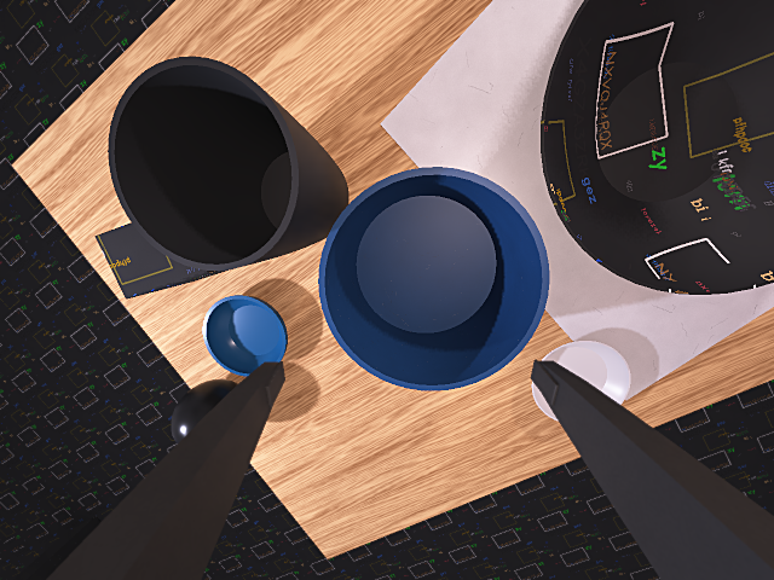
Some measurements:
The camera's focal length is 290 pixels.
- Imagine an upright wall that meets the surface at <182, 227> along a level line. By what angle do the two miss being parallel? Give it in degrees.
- about 1 degree
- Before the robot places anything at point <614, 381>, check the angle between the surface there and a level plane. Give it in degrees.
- about 49 degrees
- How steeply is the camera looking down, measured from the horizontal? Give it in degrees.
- about 76 degrees
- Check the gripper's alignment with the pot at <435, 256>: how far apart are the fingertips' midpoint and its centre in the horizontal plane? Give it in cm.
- about 1.5 cm
